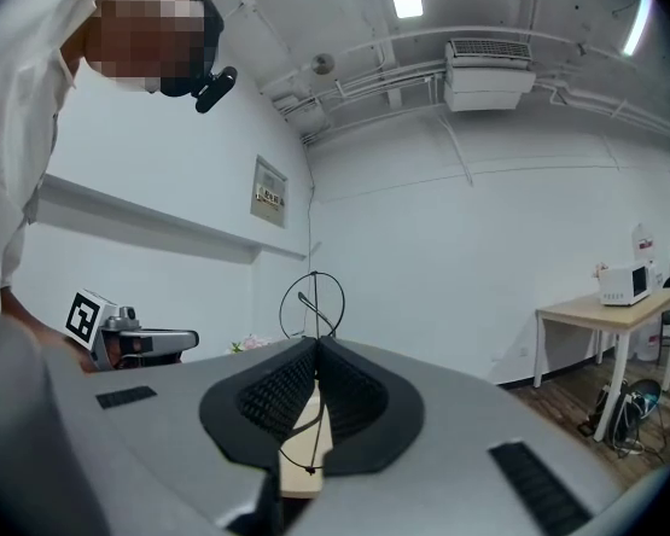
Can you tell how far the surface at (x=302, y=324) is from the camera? 1.88 meters.
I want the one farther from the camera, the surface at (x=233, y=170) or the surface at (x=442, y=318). The surface at (x=442, y=318).
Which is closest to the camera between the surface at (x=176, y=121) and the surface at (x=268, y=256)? The surface at (x=176, y=121).
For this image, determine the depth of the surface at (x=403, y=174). 1.79 meters.
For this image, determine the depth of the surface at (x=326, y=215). 2.08 meters.
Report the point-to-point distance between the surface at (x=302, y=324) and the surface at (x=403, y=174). 1.95 meters.
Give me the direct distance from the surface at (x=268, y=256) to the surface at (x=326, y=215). 0.92 meters.
